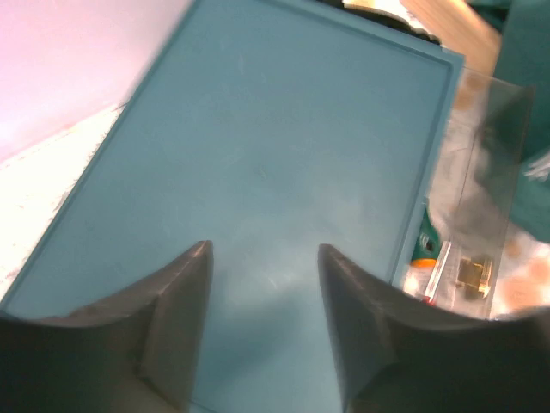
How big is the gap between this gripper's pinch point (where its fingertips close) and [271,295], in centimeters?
7.3

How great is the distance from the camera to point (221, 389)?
196 millimetres

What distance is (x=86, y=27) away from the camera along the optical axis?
0.348 meters

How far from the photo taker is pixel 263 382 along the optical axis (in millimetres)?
198

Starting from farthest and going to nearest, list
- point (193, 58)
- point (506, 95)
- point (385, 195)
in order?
1. point (506, 95)
2. point (193, 58)
3. point (385, 195)

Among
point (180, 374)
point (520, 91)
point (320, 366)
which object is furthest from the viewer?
point (520, 91)

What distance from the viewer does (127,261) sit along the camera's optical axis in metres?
0.215

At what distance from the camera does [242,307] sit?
0.210 metres

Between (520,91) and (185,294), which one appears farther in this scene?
(520,91)

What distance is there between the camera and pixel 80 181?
230 millimetres

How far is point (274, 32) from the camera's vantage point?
0.900 feet

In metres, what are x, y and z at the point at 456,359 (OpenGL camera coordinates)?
(0.027, -0.021, -0.047)

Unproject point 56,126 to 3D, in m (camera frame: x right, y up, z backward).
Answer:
(-0.265, 0.104, -0.417)

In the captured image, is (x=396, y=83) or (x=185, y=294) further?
(x=396, y=83)

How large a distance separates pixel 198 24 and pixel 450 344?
0.296m

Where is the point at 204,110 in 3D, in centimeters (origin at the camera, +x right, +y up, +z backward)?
(-4.7, 7.4, -25.0)

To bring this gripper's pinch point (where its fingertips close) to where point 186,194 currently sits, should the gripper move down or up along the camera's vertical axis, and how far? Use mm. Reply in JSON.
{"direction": "up", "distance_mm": 28}

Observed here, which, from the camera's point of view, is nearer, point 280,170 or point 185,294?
point 185,294

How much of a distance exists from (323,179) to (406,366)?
0.188 m

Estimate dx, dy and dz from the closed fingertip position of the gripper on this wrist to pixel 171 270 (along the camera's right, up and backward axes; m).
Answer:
(-0.029, -0.001, 0.042)

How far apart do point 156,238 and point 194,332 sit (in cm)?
11.7

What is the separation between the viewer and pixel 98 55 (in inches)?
15.03

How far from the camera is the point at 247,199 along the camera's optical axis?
0.760 feet

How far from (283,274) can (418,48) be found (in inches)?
8.44

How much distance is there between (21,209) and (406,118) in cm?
41.7

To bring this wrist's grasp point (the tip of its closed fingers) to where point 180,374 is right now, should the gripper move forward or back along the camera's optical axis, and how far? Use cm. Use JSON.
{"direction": "back", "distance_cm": 5.1}

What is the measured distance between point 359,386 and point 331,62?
0.247 m
